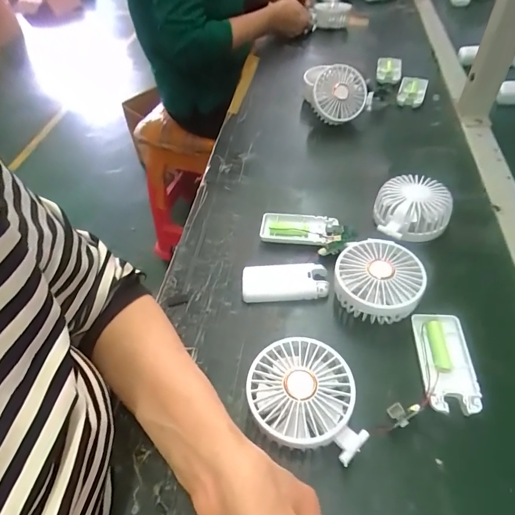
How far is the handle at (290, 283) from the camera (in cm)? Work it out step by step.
Endpoints: (241, 287), (329, 282)
Physical span: about 9.6 cm
Span in pixels = sqrt((329 - 241)^2 + (287 - 282)^2) = 88 px
Focal length: about 380 px
Distance = focal length * physical span / span in pixels = 380 * 9.6 / 88 = 41.5 cm
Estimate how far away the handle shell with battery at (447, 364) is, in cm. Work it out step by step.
Endpoints: (439, 314), (464, 415)
Physical span: about 9.6 cm
Span in pixels = sqrt((464 - 439)^2 + (415 - 314)^2) = 104 px
Distance = focal length * physical span / span in pixels = 380 * 9.6 / 104 = 35.1 cm
